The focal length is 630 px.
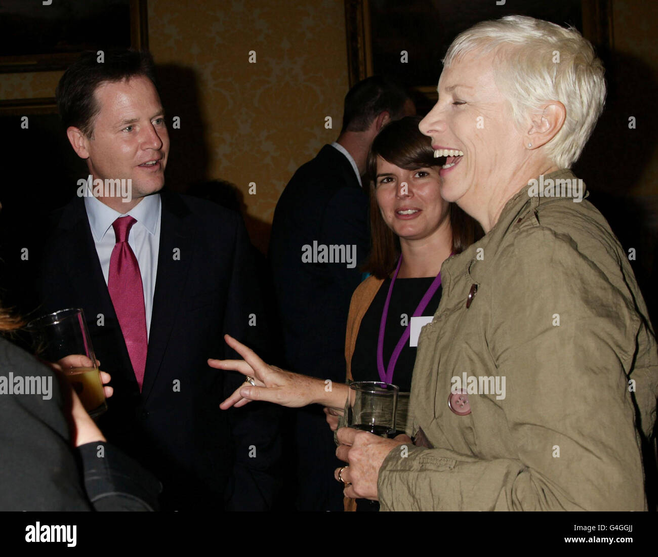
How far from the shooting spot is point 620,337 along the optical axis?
95 centimetres

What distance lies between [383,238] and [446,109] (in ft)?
3.83

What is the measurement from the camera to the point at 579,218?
3.56ft

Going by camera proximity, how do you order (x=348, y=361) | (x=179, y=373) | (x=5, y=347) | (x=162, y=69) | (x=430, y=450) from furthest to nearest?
1. (x=162, y=69)
2. (x=348, y=361)
3. (x=179, y=373)
4. (x=430, y=450)
5. (x=5, y=347)

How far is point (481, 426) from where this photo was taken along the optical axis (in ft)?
3.67

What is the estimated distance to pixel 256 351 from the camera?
2121 mm

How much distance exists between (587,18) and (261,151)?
261 centimetres

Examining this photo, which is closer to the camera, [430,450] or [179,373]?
[430,450]

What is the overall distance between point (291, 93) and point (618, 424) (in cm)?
414

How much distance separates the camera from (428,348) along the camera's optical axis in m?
1.34

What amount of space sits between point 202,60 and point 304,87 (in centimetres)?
78

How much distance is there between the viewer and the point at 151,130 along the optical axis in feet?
6.97

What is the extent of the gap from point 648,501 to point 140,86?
73.9 inches

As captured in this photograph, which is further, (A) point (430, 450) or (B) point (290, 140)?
(B) point (290, 140)

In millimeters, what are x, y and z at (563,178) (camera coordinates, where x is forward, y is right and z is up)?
(1226, 456, 195)

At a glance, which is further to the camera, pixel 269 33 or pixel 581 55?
pixel 269 33

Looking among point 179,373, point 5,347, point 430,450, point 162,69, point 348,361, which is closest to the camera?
point 5,347

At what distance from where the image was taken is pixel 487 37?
51.2 inches

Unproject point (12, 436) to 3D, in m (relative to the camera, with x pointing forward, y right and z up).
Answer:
(0.73, -0.36, -0.18)

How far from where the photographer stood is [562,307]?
950 mm

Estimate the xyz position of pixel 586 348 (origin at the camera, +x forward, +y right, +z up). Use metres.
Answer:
(0.92, 0.38, -0.10)

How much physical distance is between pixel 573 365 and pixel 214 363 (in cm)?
112

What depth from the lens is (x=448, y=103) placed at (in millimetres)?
1390
